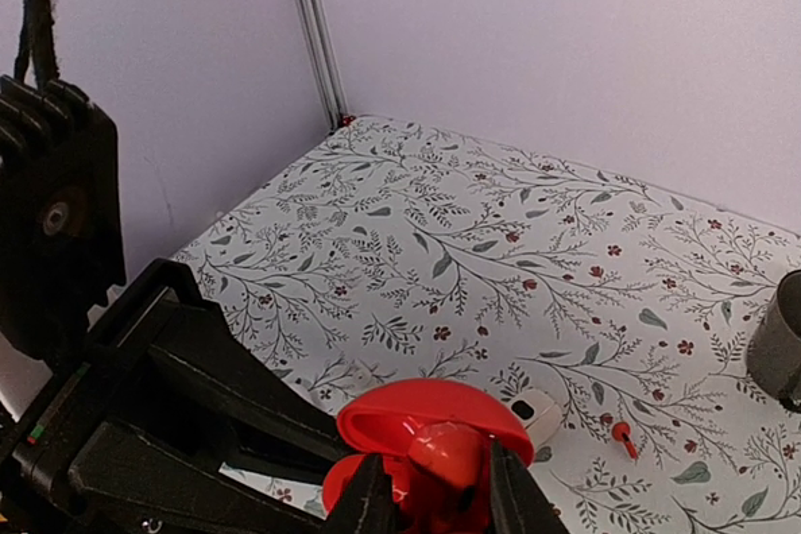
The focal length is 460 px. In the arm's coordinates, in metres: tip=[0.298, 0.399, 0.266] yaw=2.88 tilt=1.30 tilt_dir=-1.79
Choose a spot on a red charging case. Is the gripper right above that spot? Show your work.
Red charging case: pixel (387, 420)
Where the gripper would land: (438, 469)
Error right in the image ~ -0.012 m
Error up in the image ~ 0.012 m
Image right, in the arm's axes = (cos(yaw), sin(yaw)) = (cos(2.88), sin(2.88)) = (-0.966, 0.259)
Image up, in the arm's axes = (-sin(yaw), cos(yaw)) = (-0.259, -0.966)
Move = error right * image right + error up * image up = -0.012 * (-0.966, 0.259) + 0.012 * (-0.259, -0.966) = (0.008, -0.015) m
Goal = tip + move = (0.298, 0.399) + (0.008, -0.015) = (0.306, 0.384) m
Length of the move = sqrt(0.008**2 + (-0.015)**2) = 0.017 m
Lined up (within 0.02 m)? 0.017 < 0.02, so yes
